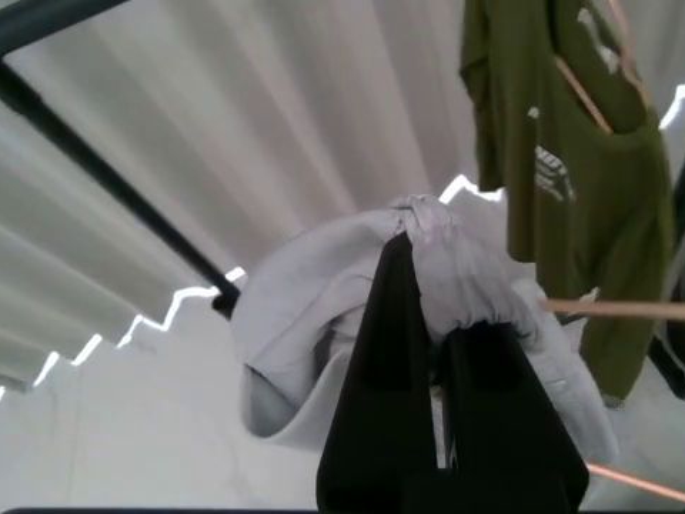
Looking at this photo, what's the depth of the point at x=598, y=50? approx. 16.5 inches
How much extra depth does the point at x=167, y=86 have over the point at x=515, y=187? approx. 18.0 inches
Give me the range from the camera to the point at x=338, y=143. approx. 51.4 inches
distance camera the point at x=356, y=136 approx. 51.6 inches
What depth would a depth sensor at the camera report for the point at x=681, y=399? approx. 41.4 inches
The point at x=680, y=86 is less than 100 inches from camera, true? yes
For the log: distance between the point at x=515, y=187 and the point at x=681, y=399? approx. 32.9 inches
